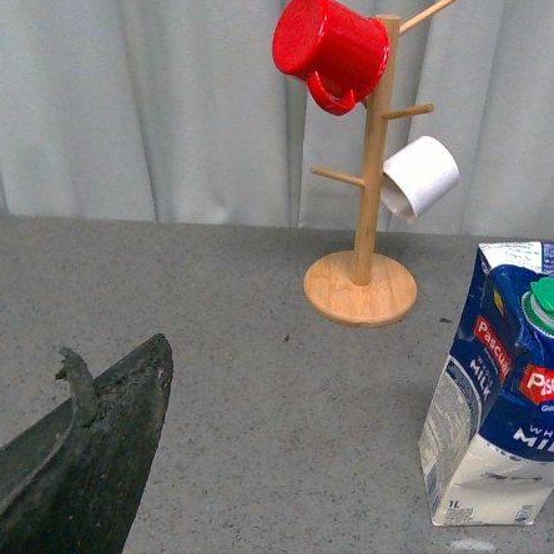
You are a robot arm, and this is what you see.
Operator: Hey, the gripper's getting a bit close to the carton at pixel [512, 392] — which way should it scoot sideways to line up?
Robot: right
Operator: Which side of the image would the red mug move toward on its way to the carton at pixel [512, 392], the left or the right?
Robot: right
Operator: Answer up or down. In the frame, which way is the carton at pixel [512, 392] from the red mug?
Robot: down
